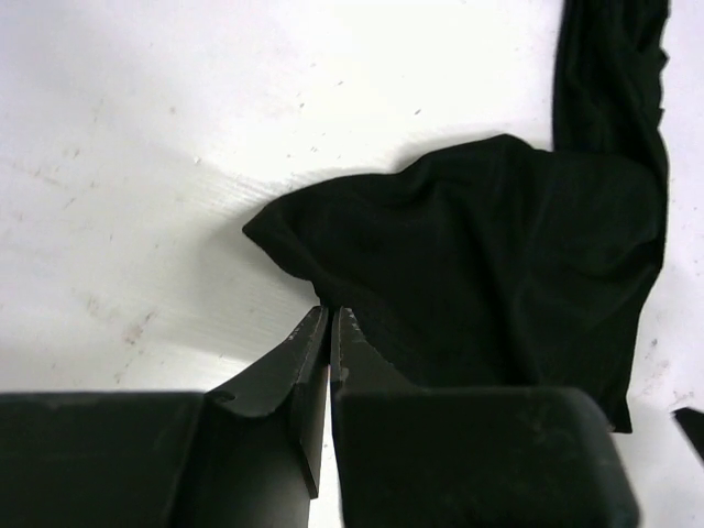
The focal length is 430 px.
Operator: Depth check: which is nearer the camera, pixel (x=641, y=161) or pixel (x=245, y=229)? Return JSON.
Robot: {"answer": "pixel (x=245, y=229)"}
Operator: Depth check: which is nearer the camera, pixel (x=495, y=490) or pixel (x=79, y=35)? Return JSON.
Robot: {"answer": "pixel (x=495, y=490)"}
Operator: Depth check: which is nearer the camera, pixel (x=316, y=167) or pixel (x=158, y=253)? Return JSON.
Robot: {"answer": "pixel (x=158, y=253)"}
